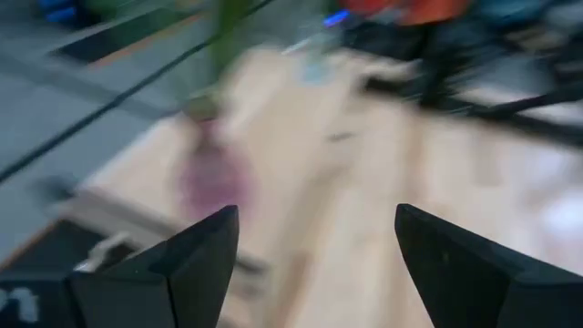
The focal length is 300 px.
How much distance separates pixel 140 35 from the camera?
106.42 inches

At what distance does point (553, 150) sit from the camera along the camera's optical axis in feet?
2.005

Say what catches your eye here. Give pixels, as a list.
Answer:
- purple vase (214, 178)

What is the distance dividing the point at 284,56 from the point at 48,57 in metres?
2.517

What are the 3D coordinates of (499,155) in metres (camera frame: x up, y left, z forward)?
(0.023, -0.414, 0.586)

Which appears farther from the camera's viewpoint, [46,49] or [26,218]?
[46,49]

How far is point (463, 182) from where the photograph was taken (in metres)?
0.526

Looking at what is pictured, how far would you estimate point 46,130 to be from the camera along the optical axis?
5.801ft

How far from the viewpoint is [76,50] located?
7.999ft

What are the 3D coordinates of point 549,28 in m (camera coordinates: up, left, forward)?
(0.190, -0.352, 0.401)

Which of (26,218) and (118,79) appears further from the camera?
(118,79)

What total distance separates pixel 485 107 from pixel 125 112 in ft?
6.672

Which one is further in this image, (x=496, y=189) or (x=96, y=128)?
(x=96, y=128)

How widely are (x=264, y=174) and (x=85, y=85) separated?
7.446 ft

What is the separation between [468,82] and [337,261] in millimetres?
626

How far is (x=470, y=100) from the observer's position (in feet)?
2.260

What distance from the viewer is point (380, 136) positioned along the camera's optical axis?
1.966 ft

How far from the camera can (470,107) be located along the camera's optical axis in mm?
673
